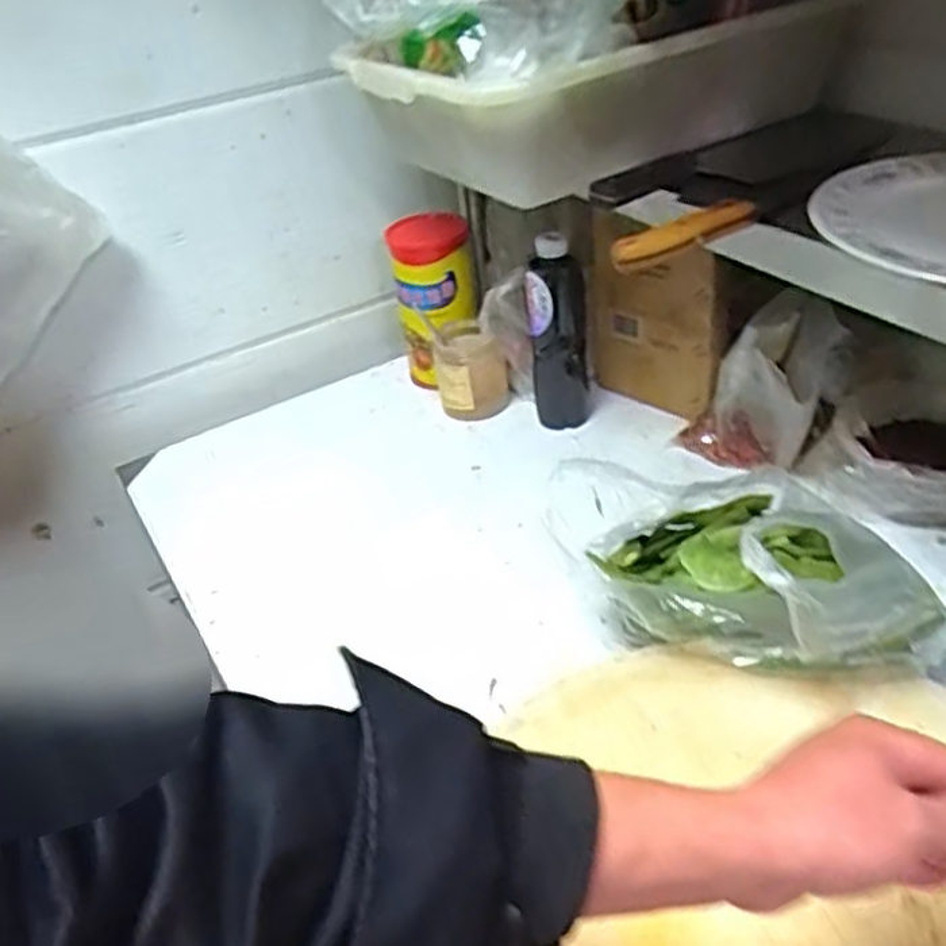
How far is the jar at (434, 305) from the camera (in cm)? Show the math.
Edges: (403, 216), (435, 388)
Physical size ≈ 22.1 cm
Size in pixels = √((435 - 403)² + (388 - 216)²) = 175 px
Focal length ≈ 900 px
Depth = focal length · physical size / size in pixels = 900 · 22.1 / 175 = 113.7 cm
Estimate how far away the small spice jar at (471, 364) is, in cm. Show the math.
Edges: (474, 320), (474, 421)
Physical size ≈ 12.3 cm
Size in pixels = 421 - 320 = 101 px
Depth = focal length · physical size / size in pixels = 900 · 12.3 / 101 = 109.6 cm
